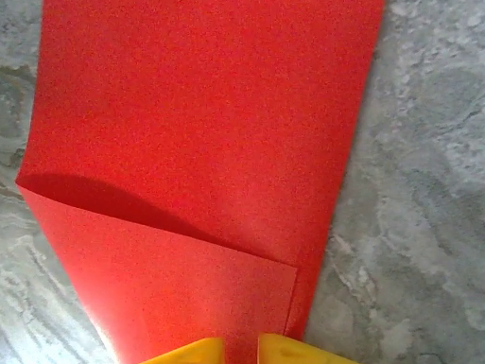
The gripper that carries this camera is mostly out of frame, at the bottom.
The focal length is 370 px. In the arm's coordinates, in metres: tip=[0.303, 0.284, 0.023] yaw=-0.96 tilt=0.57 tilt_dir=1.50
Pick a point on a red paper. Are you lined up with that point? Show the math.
Red paper: at (194, 119)
Where the gripper would land: (248, 348)
Gap right in the image ≈ -0.013 m
Gap up in the image ≈ 0.059 m
Image right, in the arm's axes = (cos(yaw), sin(yaw)) = (cos(-0.96), sin(-0.96)) = (0.574, -0.819)
Image up, in the arm's axes = (-sin(yaw), cos(yaw)) = (0.819, 0.574)
Move = gap right × image right + gap up × image up = -0.013 × (0.574, -0.819) + 0.059 × (0.819, 0.574) = (0.041, 0.045) m
New position = tip + move = (0.303, 0.284) + (0.041, 0.045) = (0.344, 0.329) m
Length of the move = √(0.041² + 0.045²) = 0.061 m
Lined up (within 0.02 m)? 0.061 ≥ 0.02, so no
